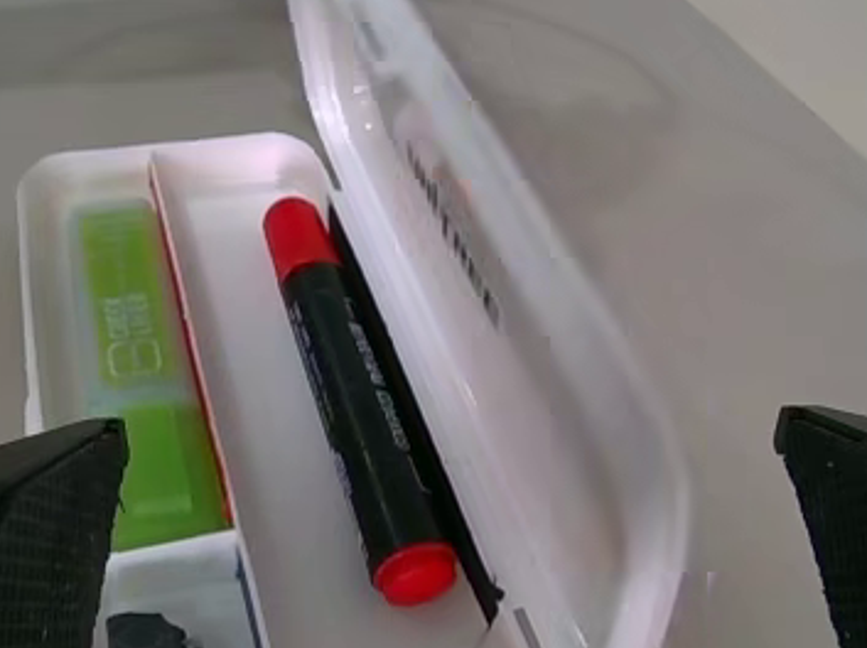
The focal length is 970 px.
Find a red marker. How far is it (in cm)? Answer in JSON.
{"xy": [411, 565], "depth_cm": 19.3}
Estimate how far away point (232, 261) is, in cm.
28.2
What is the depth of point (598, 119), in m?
0.362
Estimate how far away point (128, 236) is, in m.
0.250
